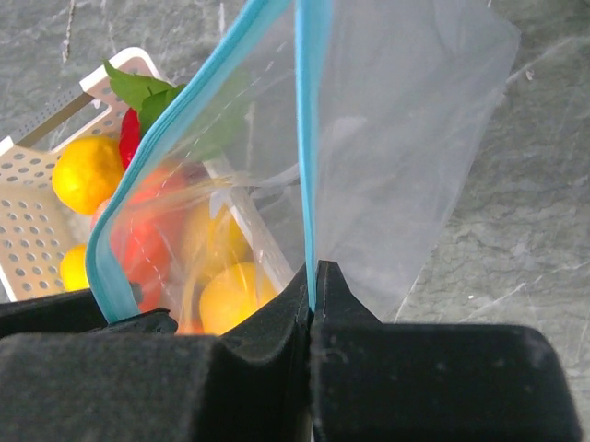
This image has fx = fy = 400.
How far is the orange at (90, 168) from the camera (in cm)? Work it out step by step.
Real size ≈ 7.1 cm
Opposite edges: (68, 206), (108, 138)
Size in pixels = √((108 - 68)² + (206 - 138)²) = 79 px
Depth = focal length · real size / size in pixels = 400 · 7.1 / 79 = 35.9 cm
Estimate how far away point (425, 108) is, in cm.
36.6
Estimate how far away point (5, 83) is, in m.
0.45
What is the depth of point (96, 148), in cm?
35.8
